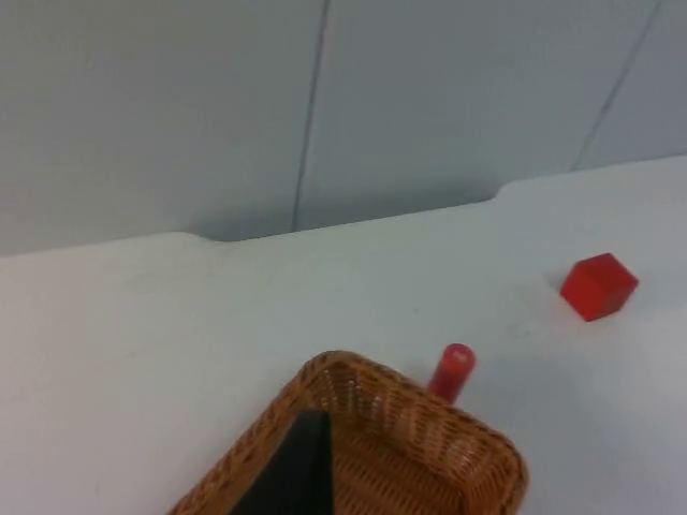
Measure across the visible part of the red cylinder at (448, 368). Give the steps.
Actual size ~ 2.9 cm
Opposite edges: (438, 363), (466, 379)
Apparent size = sqrt((466 - 438)**2 + (379 - 363)**2) = 32 px
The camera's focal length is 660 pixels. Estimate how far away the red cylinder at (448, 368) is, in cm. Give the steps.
Depth = focal length * actual size / apparent size = 660 * 2.9 / 32 = 59.8 cm
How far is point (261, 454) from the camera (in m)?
0.500
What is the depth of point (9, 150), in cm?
59.4
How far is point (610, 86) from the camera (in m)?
0.839
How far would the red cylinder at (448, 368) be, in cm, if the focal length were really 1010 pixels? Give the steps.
Depth = focal length * actual size / apparent size = 1010 * 2.9 / 32 = 91.5 cm
